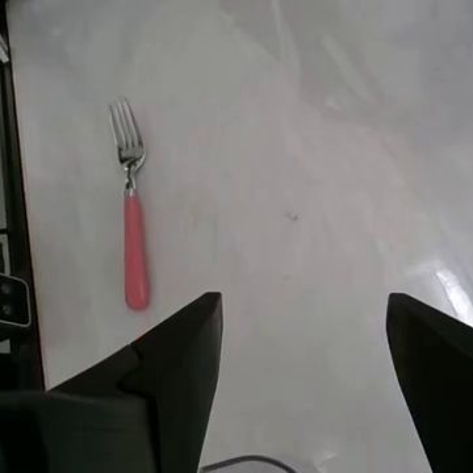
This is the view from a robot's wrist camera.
If this image were spun half a turn, would the gripper appear left of the handle?
1) no
2) yes
2
Measuring the gap starting at the handle and ending at the gripper, which direction would the ruler point, from the camera's view, right or left?
1) left
2) right
2
